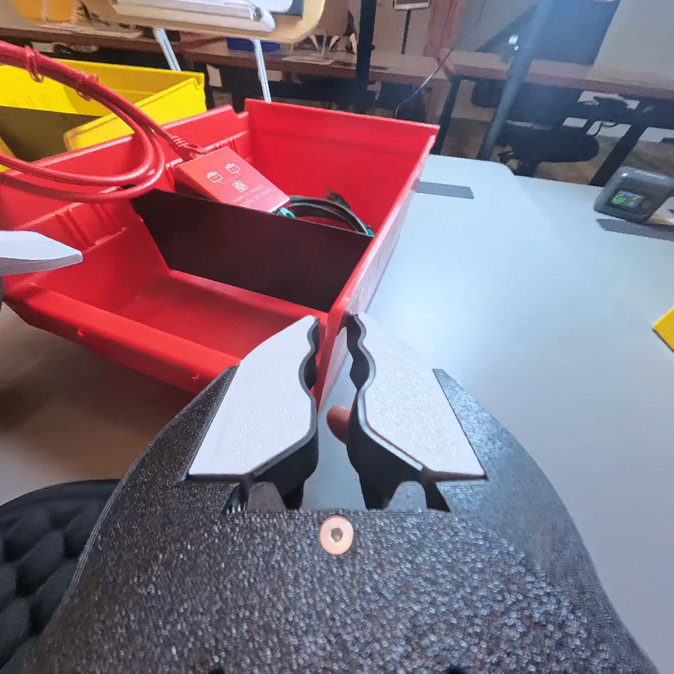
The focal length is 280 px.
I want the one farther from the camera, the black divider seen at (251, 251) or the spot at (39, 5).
the spot at (39, 5)
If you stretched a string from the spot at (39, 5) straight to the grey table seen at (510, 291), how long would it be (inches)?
107.8 in
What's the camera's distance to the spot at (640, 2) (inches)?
104.6 in
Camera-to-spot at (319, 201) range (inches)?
10.1 in
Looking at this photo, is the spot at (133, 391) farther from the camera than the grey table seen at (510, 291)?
no
